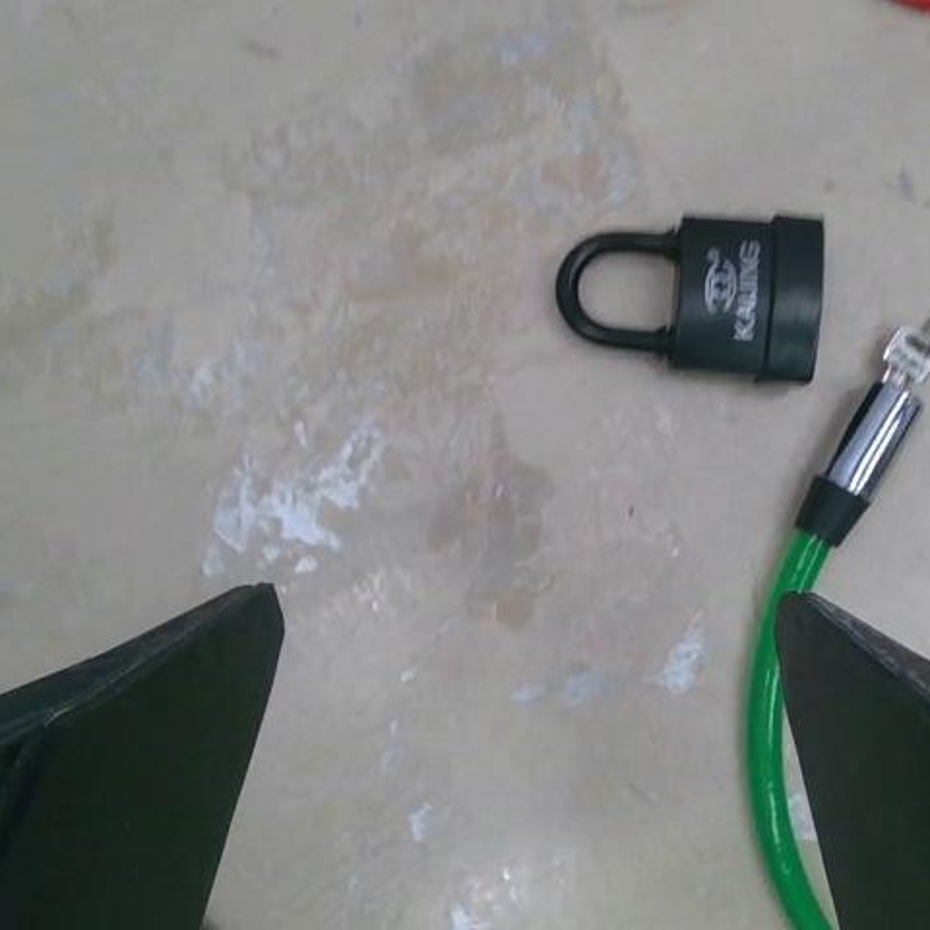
1. Fingertips to the padlock at 746,310: how far?
A) 0.587 m B) 0.161 m C) 0.307 m
B
